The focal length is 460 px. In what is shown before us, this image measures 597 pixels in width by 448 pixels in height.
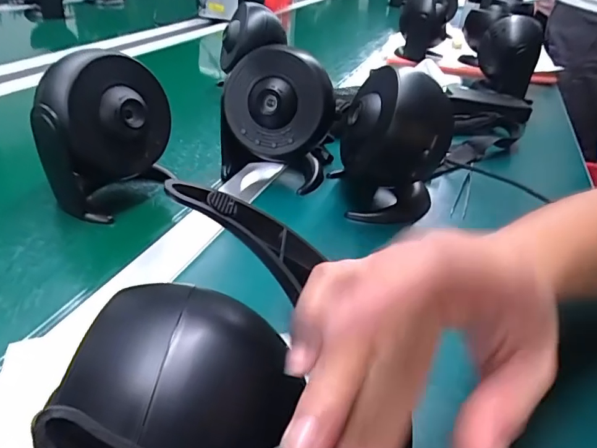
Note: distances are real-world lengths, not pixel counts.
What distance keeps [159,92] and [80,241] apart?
15.7 cm

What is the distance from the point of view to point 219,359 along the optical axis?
164mm

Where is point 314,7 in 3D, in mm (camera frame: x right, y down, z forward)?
(68, -893, 1893)

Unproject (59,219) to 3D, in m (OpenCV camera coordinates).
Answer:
(-0.218, -0.004, 0.420)

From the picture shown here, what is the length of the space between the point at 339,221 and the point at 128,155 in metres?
0.21

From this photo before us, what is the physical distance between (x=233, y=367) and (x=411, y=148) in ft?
0.99

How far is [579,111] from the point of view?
1.27 meters

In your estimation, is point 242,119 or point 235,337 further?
point 242,119

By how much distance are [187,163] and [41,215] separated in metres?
0.16

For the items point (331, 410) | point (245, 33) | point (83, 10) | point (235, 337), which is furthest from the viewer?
point (83, 10)

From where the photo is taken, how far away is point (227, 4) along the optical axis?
1205mm

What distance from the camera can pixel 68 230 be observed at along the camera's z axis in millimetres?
410

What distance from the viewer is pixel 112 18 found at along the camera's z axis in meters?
1.40

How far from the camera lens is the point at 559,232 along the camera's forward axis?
0.25 metres

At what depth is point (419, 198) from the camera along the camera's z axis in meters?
0.48

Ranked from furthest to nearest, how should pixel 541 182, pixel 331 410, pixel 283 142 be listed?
pixel 541 182
pixel 283 142
pixel 331 410

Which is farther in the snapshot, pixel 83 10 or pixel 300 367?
pixel 83 10

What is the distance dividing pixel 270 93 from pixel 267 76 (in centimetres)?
1.9

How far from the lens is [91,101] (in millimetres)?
396

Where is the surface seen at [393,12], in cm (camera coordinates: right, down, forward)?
(38.7, -85.6, 186.1)

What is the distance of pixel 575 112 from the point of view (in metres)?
1.27

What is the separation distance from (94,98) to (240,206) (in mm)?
293

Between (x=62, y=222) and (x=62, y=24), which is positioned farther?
(x=62, y=24)
